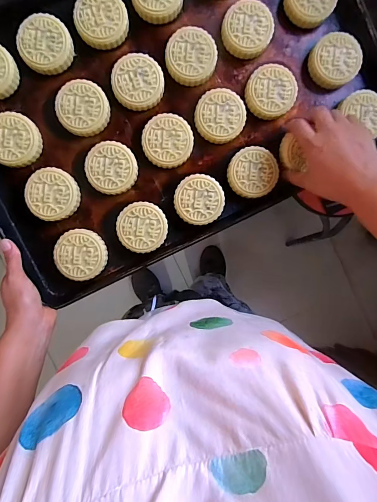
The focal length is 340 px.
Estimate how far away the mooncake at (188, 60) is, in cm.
48.3
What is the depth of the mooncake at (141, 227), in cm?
48.9
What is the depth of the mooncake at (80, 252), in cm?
48.4
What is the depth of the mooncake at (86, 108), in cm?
47.8
